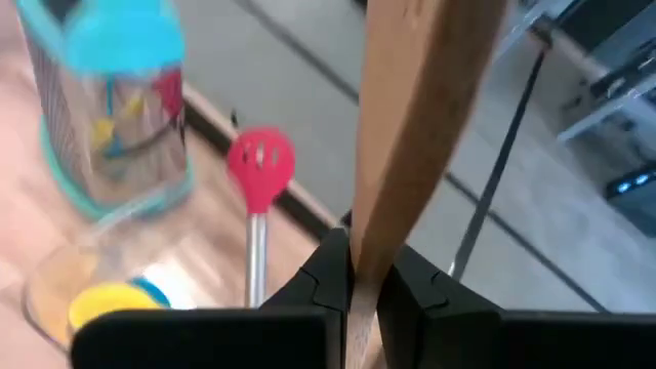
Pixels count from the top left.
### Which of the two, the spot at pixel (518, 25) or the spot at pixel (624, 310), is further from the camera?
the spot at pixel (518, 25)

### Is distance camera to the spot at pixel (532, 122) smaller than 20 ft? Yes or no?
yes

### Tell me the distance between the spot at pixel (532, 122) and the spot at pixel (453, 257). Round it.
about 6 ft

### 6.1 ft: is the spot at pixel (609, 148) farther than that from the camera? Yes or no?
yes

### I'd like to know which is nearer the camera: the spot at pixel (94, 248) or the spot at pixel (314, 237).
the spot at pixel (94, 248)

